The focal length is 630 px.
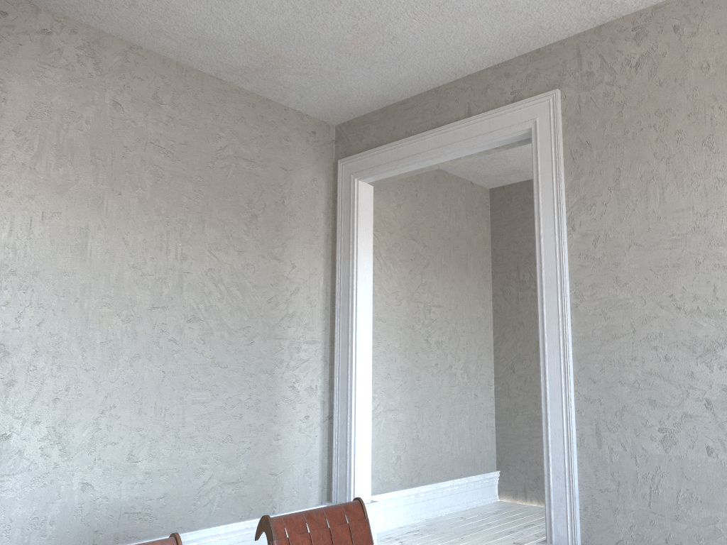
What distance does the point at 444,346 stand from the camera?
19.9ft

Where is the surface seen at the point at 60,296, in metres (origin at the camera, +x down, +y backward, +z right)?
(0.13, -3.47, -1.82)

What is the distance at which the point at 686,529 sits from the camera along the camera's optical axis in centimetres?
309

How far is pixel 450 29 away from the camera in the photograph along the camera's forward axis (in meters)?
3.80

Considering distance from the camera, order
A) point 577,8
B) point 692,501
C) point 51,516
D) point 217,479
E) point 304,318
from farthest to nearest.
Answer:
1. point 304,318
2. point 217,479
3. point 577,8
4. point 51,516
5. point 692,501

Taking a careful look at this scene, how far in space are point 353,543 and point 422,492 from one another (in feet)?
10.3

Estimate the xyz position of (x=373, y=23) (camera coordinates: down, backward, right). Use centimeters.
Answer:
(-148, -374, -10)

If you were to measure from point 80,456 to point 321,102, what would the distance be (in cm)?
293

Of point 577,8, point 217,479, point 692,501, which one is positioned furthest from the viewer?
point 217,479

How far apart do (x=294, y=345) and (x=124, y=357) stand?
50.8 inches

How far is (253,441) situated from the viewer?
4.31 m

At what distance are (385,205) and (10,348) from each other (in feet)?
10.5

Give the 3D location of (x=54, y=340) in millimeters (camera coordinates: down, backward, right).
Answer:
(373, -3425, -1832)

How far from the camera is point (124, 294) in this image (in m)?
3.75

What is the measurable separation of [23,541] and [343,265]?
106 inches

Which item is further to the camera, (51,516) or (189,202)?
(189,202)

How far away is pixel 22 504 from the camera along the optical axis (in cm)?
323

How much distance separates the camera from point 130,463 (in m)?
3.66

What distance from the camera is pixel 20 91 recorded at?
3433 mm

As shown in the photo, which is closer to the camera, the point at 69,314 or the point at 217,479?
the point at 69,314

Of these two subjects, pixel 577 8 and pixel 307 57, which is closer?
pixel 577 8

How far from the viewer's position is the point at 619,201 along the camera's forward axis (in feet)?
11.6

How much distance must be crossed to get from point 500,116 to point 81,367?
2.96m
